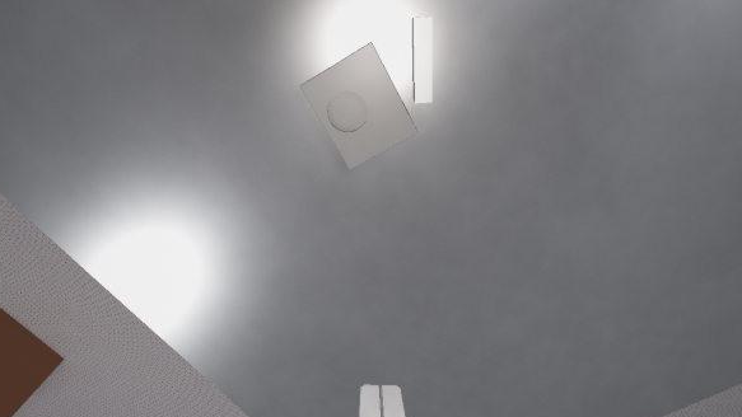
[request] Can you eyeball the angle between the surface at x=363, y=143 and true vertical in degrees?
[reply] About 90°
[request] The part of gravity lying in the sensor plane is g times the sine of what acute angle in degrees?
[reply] About 22°
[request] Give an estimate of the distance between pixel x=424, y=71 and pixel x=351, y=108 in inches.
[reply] About 3 inches
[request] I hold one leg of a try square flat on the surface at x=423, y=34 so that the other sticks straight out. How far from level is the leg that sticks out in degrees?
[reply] About 90°
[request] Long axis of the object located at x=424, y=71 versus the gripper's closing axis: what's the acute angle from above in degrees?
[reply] About 84°
